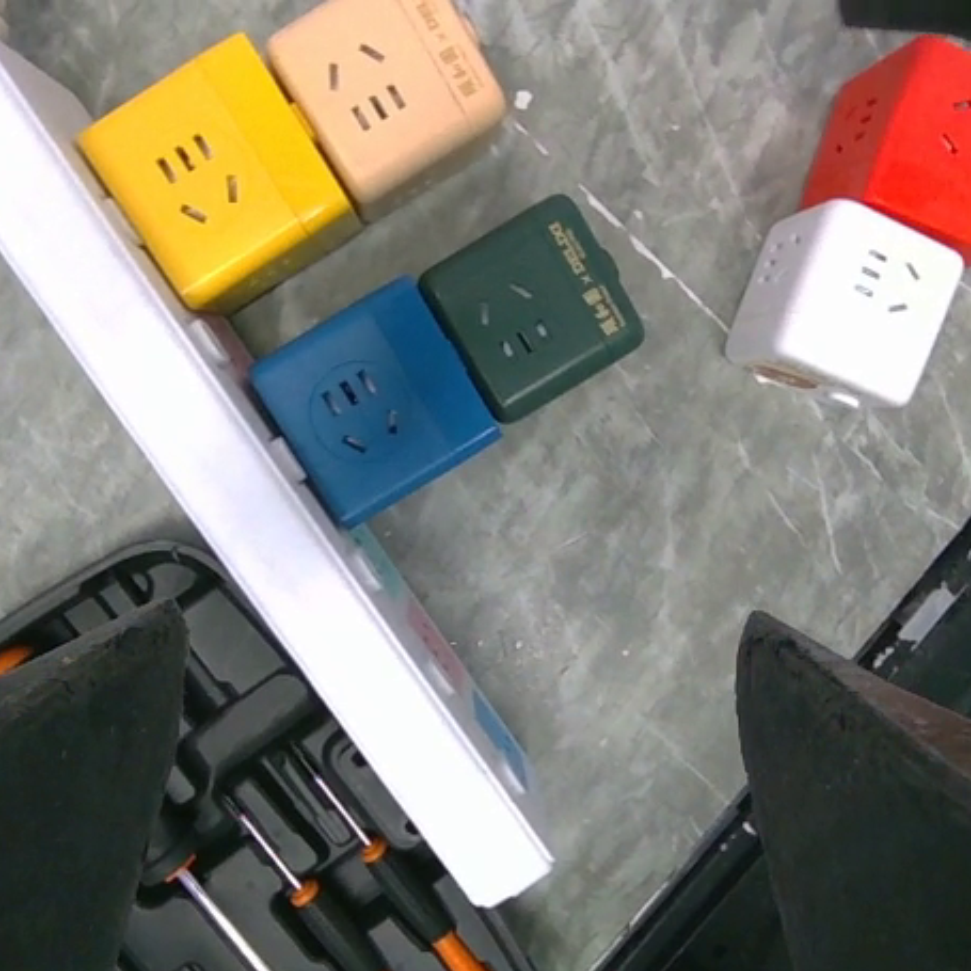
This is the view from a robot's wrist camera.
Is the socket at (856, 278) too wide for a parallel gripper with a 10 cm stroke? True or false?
False

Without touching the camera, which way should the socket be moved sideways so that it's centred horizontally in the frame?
left

